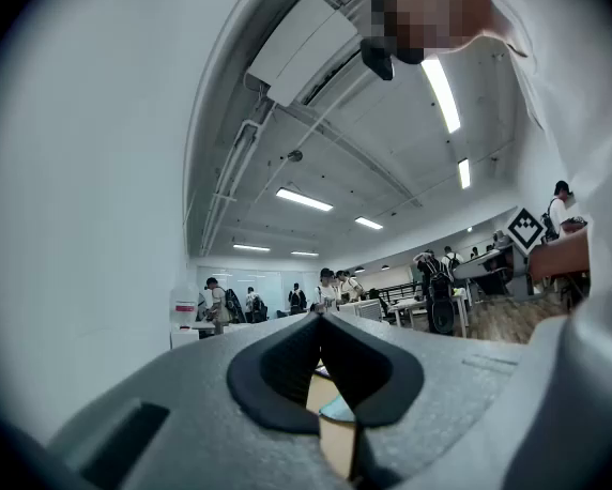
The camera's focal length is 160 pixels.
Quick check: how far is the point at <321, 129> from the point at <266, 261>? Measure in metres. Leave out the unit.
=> 5.04
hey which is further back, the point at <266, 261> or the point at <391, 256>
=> point at <266, 261>
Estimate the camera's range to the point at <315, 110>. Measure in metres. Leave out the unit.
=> 1.85
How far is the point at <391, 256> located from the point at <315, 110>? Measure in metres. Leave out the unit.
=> 4.97
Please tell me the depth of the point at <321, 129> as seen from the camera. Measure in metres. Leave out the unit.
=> 2.25
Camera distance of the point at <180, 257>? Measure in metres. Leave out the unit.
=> 2.27
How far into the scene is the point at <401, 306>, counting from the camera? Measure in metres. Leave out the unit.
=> 2.64
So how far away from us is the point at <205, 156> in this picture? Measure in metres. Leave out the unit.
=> 2.40
